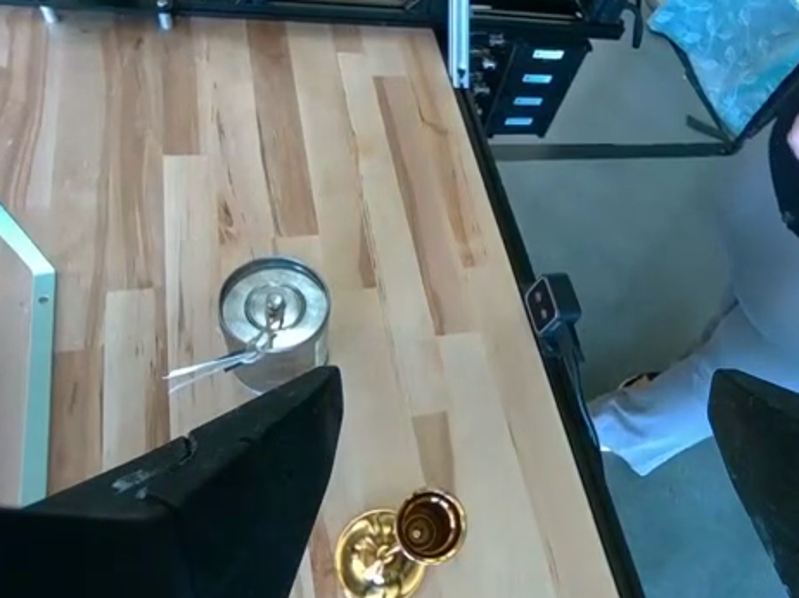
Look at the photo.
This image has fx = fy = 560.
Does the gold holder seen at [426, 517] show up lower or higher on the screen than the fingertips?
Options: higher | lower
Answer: lower
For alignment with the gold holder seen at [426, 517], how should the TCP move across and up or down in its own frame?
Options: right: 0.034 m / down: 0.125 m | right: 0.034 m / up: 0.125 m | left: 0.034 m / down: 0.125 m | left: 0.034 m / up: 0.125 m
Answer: left: 0.034 m / down: 0.125 m
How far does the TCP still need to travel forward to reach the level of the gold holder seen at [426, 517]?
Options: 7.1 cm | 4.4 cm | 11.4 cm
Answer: 11.4 cm
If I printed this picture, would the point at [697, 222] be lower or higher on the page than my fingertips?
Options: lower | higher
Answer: higher
